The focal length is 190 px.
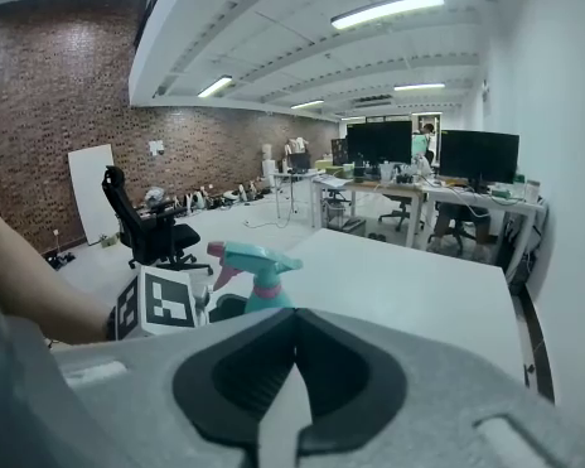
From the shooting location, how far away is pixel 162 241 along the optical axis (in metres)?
1.38

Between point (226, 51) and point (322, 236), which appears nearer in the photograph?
point (322, 236)

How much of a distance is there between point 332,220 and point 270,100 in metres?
4.26

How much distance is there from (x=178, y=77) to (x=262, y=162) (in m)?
3.16

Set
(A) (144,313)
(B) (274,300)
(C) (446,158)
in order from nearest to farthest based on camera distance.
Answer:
(A) (144,313), (B) (274,300), (C) (446,158)

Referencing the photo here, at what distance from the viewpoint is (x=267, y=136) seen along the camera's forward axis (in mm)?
5180

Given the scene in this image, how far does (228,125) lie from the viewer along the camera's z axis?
422.7 cm

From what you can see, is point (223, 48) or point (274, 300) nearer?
point (274, 300)

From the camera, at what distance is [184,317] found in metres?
0.16

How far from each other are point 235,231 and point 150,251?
4.488 feet

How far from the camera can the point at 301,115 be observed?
16.414ft

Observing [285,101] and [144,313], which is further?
[285,101]

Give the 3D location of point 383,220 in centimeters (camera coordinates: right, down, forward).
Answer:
(132.9, -18.4, 259.5)

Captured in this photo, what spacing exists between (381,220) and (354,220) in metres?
0.75

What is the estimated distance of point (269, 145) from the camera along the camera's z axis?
5.22 metres

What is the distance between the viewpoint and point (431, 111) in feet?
12.11

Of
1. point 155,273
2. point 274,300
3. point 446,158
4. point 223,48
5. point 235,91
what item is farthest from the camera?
point 235,91

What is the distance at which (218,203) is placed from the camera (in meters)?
3.98

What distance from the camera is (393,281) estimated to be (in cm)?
42.0

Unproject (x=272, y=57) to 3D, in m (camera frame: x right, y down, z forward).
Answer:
(-0.368, -3.077, 2.515)

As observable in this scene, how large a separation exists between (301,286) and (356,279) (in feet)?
0.44

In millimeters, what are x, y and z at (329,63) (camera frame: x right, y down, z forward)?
(725, -3330, 2846)

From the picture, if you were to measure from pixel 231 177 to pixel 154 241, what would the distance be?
12.116ft
